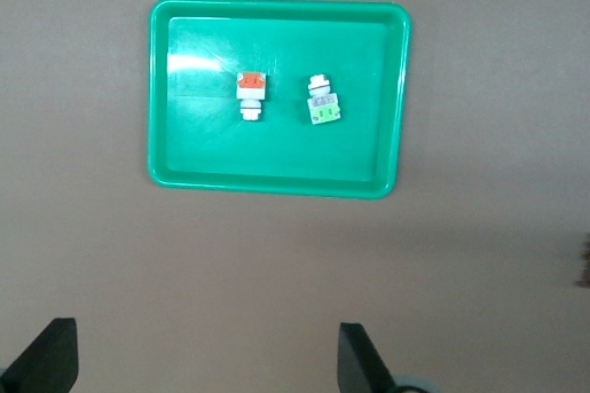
how wide is the green tray @ (205,39), more than 20 inches? (Y/N) Answer: N
